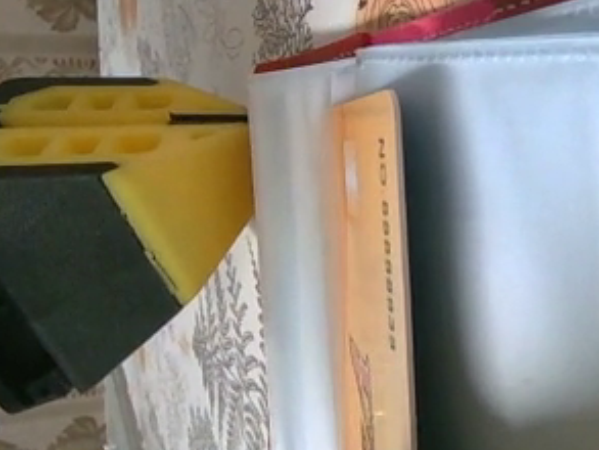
For this image, determine the depth of pixel 215,381. In inches, please. Answer: Roughly 11.5 inches
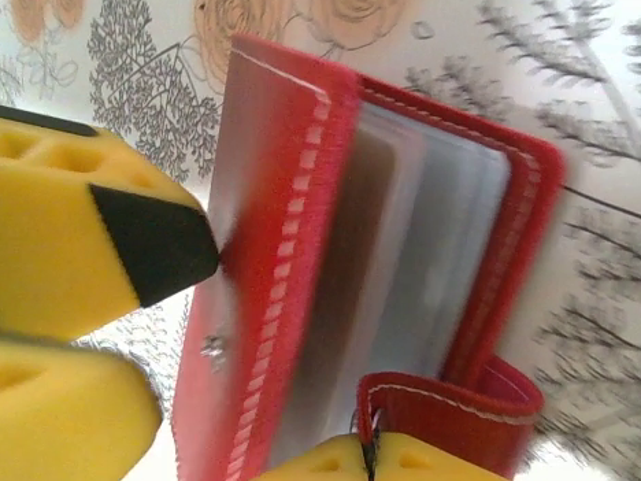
For this image, determine the depth of pixel 259,278. In inches, please. Answer: Roughly 3.4 inches
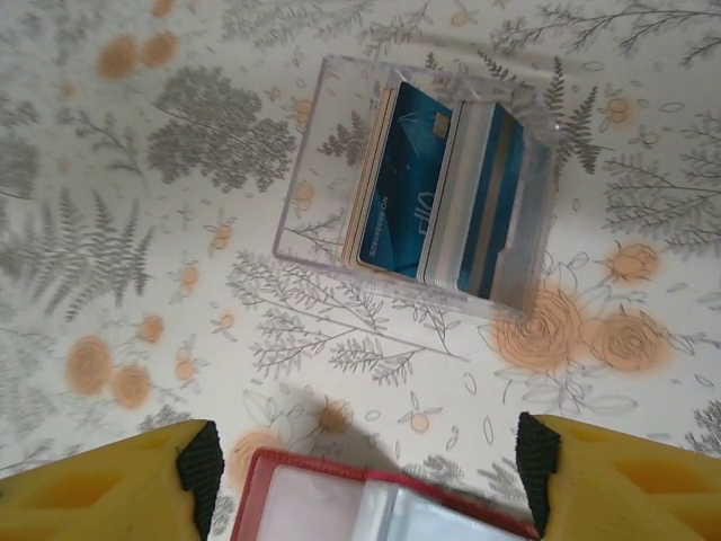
For this image, determine the depth of pixel 290,496. In inches, please. Answer: Roughly 8.5 inches
